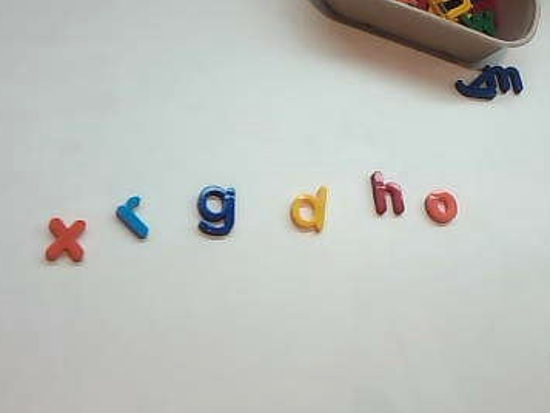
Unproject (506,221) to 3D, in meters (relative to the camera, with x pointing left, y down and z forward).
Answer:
(-0.174, 0.011, 0.512)

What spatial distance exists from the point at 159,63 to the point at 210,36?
0.148 ft

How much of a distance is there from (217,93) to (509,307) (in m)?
0.253

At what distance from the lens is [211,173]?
1.518 ft

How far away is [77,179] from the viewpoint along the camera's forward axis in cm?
43.8

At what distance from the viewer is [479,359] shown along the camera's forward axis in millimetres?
458

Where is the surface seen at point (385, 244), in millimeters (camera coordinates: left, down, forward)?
(-76, 26, 475)

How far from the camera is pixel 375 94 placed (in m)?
0.527

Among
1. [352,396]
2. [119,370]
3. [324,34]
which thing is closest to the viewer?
[119,370]

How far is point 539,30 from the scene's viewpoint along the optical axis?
610mm

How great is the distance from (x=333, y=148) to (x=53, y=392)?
236mm

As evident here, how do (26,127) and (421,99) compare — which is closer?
(26,127)

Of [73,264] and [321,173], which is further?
[321,173]

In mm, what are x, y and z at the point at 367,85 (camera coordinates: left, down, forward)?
(-70, -92, 528)

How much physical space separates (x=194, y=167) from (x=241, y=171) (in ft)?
0.098

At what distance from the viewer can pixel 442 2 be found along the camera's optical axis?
0.564 metres

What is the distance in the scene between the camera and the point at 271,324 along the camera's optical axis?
431 millimetres

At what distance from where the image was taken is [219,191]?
0.453 metres

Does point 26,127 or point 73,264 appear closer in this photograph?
point 73,264

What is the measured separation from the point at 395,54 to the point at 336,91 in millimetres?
68

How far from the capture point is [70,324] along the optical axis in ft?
1.319

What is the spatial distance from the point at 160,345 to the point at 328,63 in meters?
0.243

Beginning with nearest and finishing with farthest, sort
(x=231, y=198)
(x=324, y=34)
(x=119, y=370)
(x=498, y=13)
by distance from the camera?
1. (x=119, y=370)
2. (x=231, y=198)
3. (x=324, y=34)
4. (x=498, y=13)
